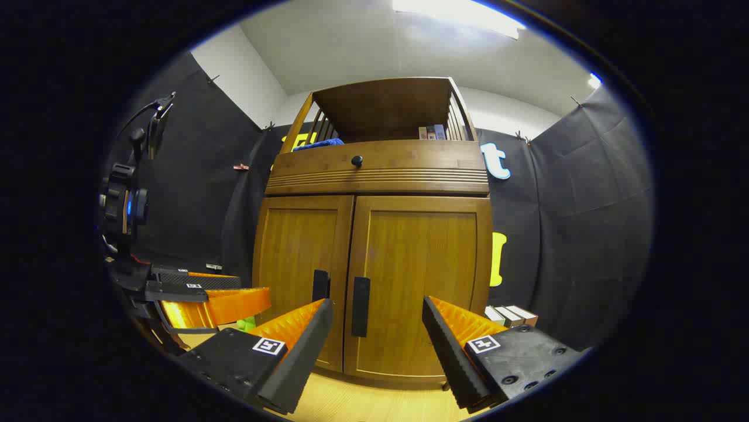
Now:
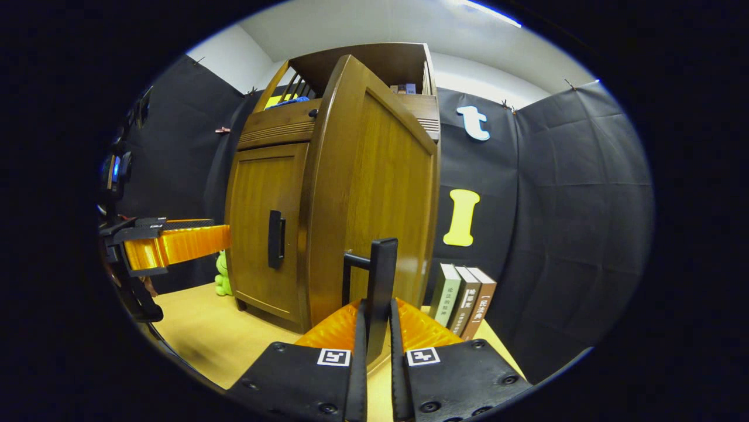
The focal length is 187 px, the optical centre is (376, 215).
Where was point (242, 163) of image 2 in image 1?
[273, 211]
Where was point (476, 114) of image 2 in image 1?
[495, 151]
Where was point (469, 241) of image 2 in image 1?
[499, 281]
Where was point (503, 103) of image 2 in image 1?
[517, 135]
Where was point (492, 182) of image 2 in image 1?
[516, 221]
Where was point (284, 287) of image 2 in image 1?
[326, 346]
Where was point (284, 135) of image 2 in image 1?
[322, 183]
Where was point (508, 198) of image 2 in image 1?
[532, 234]
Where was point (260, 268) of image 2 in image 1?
hidden
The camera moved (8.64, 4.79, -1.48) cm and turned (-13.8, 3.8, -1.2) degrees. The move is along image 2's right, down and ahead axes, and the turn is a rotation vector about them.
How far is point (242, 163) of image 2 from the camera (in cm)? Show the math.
In image 1: (273, 211)
Lens distortion: too large to triangulate
Depth by eye ≈ 41.5 cm
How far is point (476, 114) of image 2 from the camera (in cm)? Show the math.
In image 1: (495, 151)
Lens distortion: too large to triangulate
Depth by eye ≈ 86.2 cm
